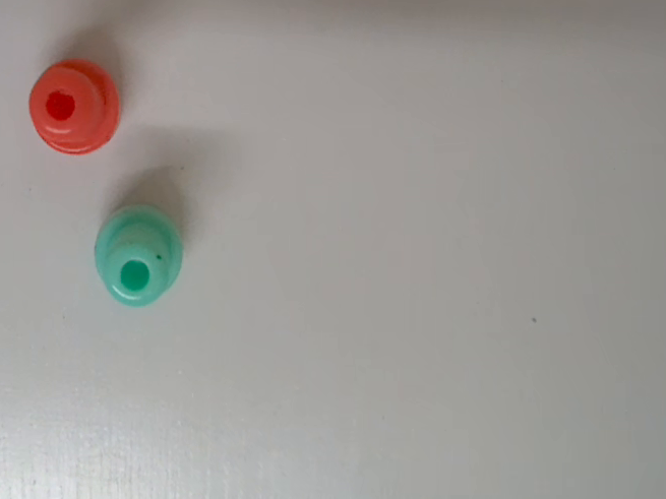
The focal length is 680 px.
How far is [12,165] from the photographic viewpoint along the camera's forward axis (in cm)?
19.5

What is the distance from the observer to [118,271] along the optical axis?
0.173m

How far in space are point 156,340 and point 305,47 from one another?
0.097 metres

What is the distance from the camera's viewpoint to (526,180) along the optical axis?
238mm

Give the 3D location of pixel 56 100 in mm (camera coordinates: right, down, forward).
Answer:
(-70, -37, 166)

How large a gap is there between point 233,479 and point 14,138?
126 millimetres

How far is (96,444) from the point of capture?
0.710 feet

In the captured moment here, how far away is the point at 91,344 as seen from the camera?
211 mm

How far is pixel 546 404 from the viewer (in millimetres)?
252

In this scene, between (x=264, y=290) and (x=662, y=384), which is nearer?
(x=264, y=290)

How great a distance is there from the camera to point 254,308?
22.3 cm

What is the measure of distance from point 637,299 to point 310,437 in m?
0.106

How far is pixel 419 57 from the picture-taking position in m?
0.224

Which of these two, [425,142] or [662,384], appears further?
[662,384]

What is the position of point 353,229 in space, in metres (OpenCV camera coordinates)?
(0.004, -0.006, 0.227)

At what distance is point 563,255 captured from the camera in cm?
24.5

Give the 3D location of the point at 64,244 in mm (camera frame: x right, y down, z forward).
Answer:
(-83, -1, 203)

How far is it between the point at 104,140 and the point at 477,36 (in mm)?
114

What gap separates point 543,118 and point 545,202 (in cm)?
2.4

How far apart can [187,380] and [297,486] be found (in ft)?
0.160
